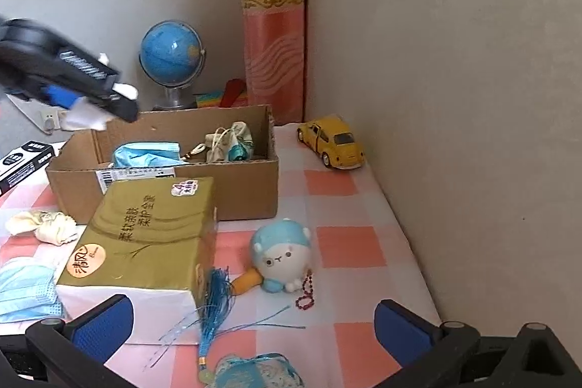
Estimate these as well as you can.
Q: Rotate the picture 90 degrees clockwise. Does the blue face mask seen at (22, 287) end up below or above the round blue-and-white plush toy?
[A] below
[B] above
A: [B] above
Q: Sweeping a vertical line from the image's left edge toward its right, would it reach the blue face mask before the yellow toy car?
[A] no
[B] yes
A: [B] yes
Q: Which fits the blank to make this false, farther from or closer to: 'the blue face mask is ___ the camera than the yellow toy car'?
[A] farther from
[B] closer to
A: [A] farther from
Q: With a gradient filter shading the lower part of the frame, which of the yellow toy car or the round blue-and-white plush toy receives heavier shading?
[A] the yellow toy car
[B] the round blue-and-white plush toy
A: [B] the round blue-and-white plush toy
